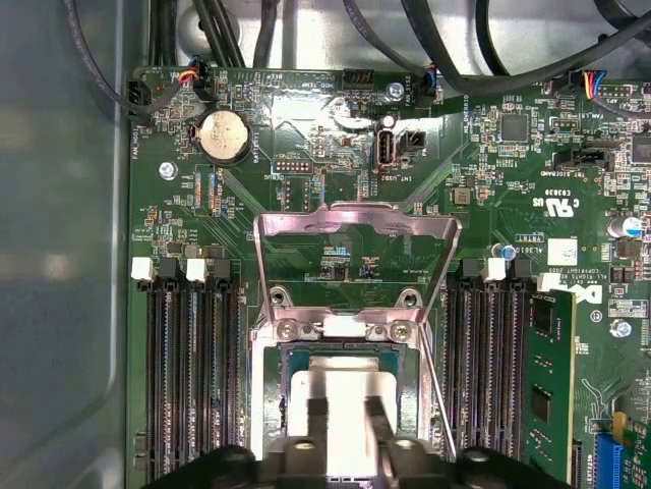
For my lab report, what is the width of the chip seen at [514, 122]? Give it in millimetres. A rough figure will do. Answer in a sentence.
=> Side to side, the width of the chip seen at [514, 122] is about 11 millimeters.
